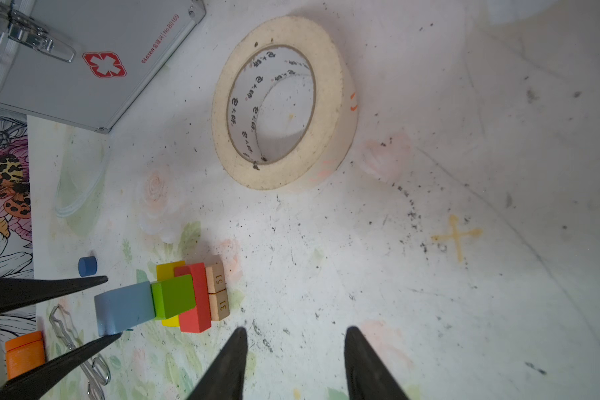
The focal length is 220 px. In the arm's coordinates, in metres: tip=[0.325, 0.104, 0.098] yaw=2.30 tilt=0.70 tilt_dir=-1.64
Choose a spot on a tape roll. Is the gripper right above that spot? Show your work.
Tape roll: at (328, 87)
Spot straight below the gripper: (352, 283)
Offset right in the image ≈ -0.003 m
Offset up in the image ≈ 0.124 m
Image right, in the arm's axes = (cos(yaw), sin(yaw)) = (cos(2.30), sin(2.30)) = (-0.666, 0.746)
Image up, in the arm's axes = (-sin(yaw), cos(yaw)) = (-0.746, -0.666)
Move = offset right × image right + offset up × image up = -0.003 × (-0.666, 0.746) + 0.124 × (-0.746, -0.666) = (-0.091, -0.085) m
Target = tip + move = (0.325, 0.104) + (-0.091, -0.085) = (0.234, 0.019) m
Length of the move = √((-0.091)² + (-0.085)²) = 0.125 m
Lined up (within 0.02 m)? 0.125 ≥ 0.02, so no
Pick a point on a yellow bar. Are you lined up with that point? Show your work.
Yellow bar: at (169, 270)
Spot straight below the gripper: (352, 283)
Offset right in the image ≈ -0.182 m
Offset up in the image ≈ -0.005 m (measured in the arm's xy plane; from this camera angle, the point appears above the landing spot)
Image right, in the arm's axes = (cos(yaw), sin(yaw)) = (cos(2.30), sin(2.30)) = (-0.666, 0.746)
Image up, in the arm's axes = (-sin(yaw), cos(yaw)) = (-0.746, -0.666)
Move = offset right × image right + offset up × image up = -0.182 × (-0.666, 0.746) + (-0.005) × (-0.746, -0.666) = (0.125, -0.132) m
Target = tip + move = (0.325, 0.104) + (0.125, -0.132) = (0.450, -0.028) m
Length of the move = √(0.125² + (-0.132)²) = 0.182 m
Lined up (within 0.02 m)? 0.182 ≥ 0.02, so no
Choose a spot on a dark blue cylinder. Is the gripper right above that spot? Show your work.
Dark blue cylinder: at (87, 266)
Spot straight below the gripper: (352, 283)
Offset right in the image ≈ -0.434 m
Offset up in the image ≈ -0.028 m (measured in the arm's xy plane; from this camera angle, the point appears above the landing spot)
Image right, in the arm's axes = (cos(yaw), sin(yaw)) = (cos(2.30), sin(2.30)) = (-0.666, 0.746)
Image up, in the arm's axes = (-sin(yaw), cos(yaw)) = (-0.746, -0.666)
Move = offset right × image right + offset up × image up = -0.434 × (-0.666, 0.746) + (-0.028) × (-0.746, -0.666) = (0.310, -0.305) m
Target = tip + move = (0.325, 0.104) + (0.310, -0.305) = (0.635, -0.201) m
Length of the move = √(0.310² + (-0.305)²) = 0.435 m
Lined up (within 0.02 m)? 0.435 ≥ 0.02, so no
